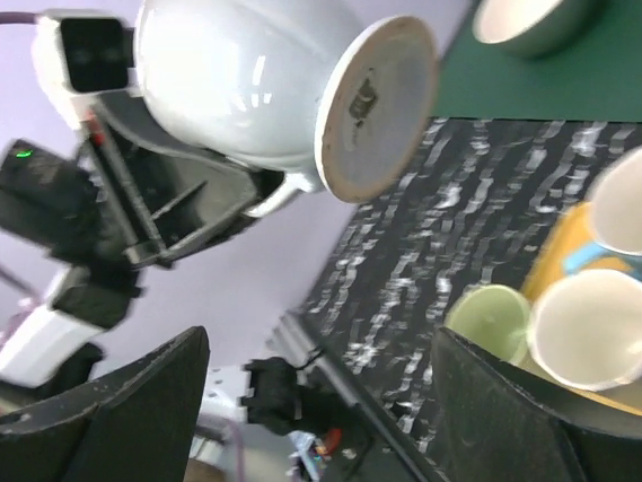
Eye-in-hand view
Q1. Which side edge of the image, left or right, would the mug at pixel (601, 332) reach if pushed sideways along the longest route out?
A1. left

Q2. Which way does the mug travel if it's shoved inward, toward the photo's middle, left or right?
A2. left

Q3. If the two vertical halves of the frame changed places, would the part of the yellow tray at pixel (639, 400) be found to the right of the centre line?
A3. no

